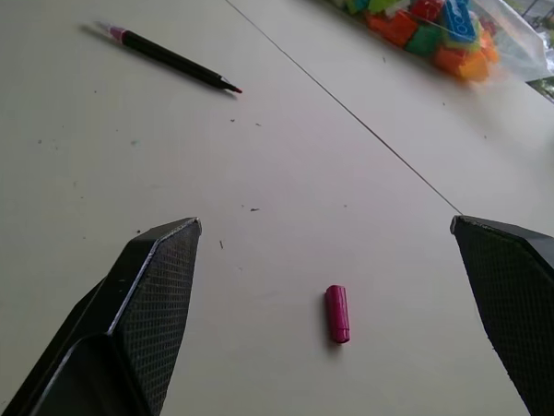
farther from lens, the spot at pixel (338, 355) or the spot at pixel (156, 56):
The spot at pixel (156, 56).
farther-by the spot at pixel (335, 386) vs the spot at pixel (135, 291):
12 cm.
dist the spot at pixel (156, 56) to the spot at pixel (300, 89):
13 cm.
